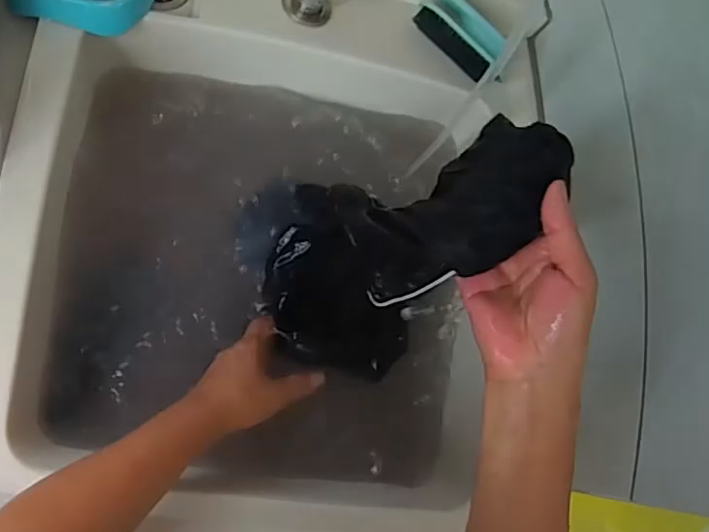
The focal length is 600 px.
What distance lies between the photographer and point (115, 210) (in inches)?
20.66

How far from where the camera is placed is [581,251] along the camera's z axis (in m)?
0.32

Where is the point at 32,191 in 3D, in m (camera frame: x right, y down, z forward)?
(-0.260, -0.066, 0.435)

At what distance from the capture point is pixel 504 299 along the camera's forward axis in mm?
345

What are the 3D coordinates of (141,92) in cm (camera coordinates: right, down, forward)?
(-20.4, -17.8, 55.5)

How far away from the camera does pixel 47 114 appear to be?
45.3cm

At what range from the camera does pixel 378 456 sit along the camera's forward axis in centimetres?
56.2

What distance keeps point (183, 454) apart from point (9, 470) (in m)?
0.14

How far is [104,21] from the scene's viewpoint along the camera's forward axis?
0.47 metres

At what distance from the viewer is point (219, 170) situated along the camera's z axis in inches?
22.60

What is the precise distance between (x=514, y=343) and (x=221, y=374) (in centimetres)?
24.6

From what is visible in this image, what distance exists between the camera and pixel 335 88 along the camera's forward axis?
24.01 inches

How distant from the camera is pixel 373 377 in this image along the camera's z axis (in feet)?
1.92

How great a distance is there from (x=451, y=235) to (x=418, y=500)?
0.993 ft

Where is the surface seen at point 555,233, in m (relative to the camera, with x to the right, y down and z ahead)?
(0.115, -0.019, 0.323)

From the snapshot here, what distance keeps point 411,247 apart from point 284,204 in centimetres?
25.1
